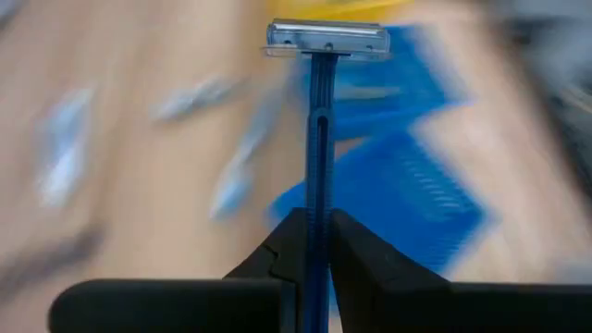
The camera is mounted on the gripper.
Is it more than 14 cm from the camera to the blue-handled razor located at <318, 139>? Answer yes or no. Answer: No
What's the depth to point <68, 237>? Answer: 22.3 cm
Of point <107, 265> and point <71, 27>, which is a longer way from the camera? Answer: Point <71, 27>
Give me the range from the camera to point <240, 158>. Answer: 28.2 cm
